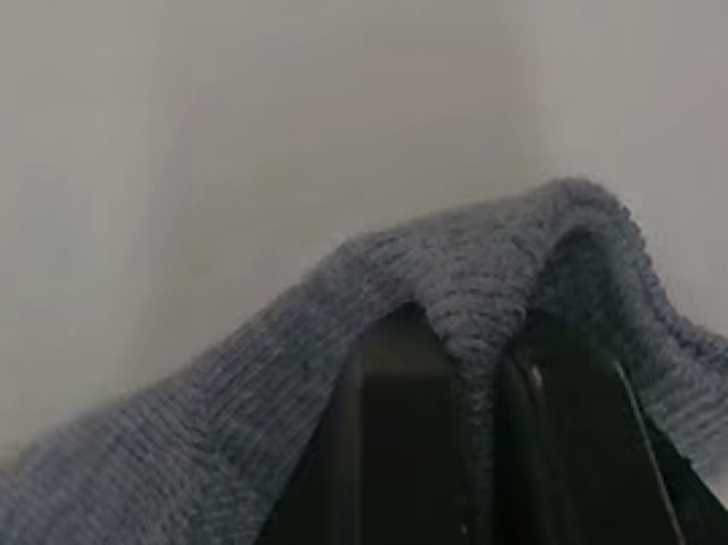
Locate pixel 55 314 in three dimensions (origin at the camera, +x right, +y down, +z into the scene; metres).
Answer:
(-0.037, 0.005, 0.128)

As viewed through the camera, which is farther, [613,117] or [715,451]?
[613,117]

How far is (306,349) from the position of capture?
0.098m

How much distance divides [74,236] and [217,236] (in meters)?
0.019

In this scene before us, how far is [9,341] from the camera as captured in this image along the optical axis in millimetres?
127

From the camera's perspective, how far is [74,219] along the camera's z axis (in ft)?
0.441

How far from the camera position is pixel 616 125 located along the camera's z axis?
0.427 feet

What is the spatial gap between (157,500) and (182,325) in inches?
1.33

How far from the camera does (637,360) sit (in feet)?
0.315

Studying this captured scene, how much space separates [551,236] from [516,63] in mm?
50

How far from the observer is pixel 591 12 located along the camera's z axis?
0.138 m

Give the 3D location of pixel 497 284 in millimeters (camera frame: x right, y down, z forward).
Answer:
(11, 1, 88)

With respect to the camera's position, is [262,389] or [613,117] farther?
[613,117]

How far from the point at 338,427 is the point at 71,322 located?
2.43 inches

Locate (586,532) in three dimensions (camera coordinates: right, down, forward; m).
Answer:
(0.013, 0.015, 0.064)

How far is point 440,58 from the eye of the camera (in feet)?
0.454

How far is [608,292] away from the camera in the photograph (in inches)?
3.74

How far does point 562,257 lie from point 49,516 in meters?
0.050

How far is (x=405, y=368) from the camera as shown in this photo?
7.8 cm
